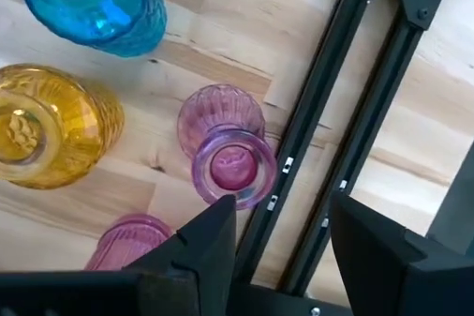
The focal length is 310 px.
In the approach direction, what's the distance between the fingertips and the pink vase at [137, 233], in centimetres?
About 11.1 centimetres.
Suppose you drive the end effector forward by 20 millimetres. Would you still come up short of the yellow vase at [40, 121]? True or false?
True
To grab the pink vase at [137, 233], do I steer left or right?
Left.
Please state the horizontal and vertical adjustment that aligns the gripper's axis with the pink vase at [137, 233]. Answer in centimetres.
Move 10.6 centimetres left and 9.1 centimetres down.
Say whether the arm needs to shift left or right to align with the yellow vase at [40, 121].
Left, no doubt.
